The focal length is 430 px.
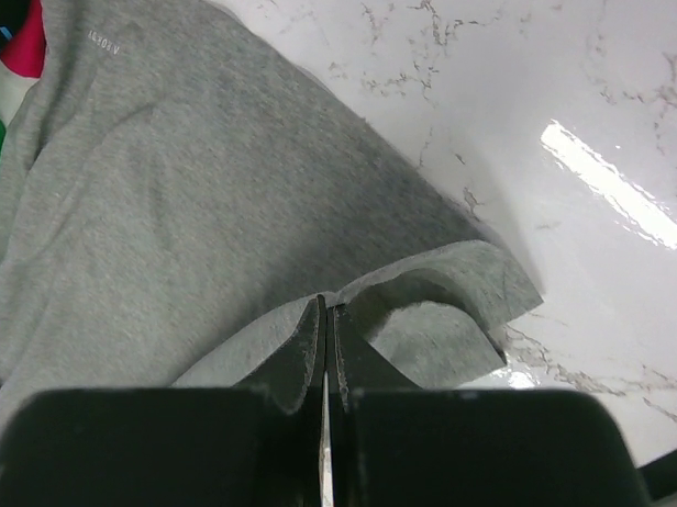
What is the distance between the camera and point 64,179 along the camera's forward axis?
32.9cm

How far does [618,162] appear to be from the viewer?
0.199 metres

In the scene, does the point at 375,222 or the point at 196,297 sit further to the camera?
the point at 196,297

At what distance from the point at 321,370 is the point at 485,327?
17.5 centimetres

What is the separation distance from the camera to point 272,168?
0.861ft

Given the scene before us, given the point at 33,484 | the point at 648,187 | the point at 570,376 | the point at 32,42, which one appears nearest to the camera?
the point at 33,484

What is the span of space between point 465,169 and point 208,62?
16.5 cm

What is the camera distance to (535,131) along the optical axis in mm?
207

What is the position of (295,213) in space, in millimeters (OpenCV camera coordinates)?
(-27, -25, 267)

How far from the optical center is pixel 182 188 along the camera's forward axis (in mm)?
291

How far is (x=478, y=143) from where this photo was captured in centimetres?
21.8

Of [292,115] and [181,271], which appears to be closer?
[292,115]

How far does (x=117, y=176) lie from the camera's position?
12.14 inches

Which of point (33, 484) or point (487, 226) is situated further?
point (487, 226)

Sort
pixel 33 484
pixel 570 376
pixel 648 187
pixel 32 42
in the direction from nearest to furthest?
pixel 33 484 < pixel 648 187 < pixel 570 376 < pixel 32 42

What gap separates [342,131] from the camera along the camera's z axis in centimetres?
24.0

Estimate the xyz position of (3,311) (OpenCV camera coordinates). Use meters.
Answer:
(-0.327, 0.056, 0.411)

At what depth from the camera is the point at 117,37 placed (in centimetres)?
27.3

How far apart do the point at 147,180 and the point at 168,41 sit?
9.4cm

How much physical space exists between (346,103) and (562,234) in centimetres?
13.2

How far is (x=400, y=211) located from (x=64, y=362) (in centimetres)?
36.1

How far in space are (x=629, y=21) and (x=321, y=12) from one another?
0.143 metres

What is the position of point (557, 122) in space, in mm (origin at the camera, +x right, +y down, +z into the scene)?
(104, -62, 203)
